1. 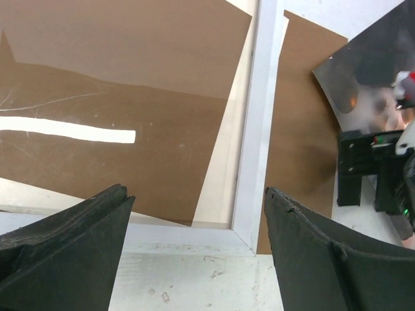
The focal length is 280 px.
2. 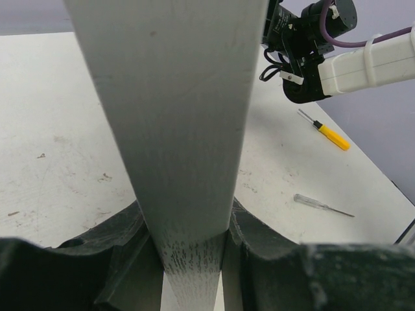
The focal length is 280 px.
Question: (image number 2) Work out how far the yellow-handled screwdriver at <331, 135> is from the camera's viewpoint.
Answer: 66.9 cm.

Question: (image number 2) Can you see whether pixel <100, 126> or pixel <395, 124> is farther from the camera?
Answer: Pixel <395, 124>.

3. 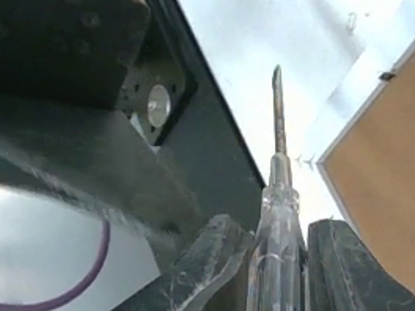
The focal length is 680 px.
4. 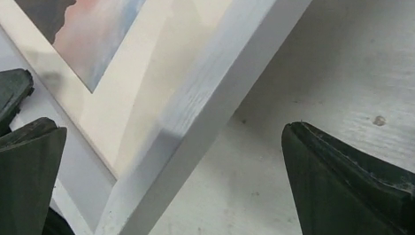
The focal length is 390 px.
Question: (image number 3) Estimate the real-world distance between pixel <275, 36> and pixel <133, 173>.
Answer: 21.0 cm.

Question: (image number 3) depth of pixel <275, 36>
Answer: 38.4 cm.

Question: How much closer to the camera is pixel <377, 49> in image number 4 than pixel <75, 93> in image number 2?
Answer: 30.2 cm.

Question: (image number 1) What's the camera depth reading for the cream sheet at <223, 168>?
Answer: 31.4 cm.

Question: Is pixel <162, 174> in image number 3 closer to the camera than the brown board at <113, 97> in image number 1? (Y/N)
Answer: Y.

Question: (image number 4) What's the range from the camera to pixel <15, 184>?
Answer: 10.5 cm.

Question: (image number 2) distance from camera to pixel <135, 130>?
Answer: 6.2 cm.

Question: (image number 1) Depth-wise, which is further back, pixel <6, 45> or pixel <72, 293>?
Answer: Pixel <6, 45>.

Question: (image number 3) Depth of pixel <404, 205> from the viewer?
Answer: 28.0 cm.

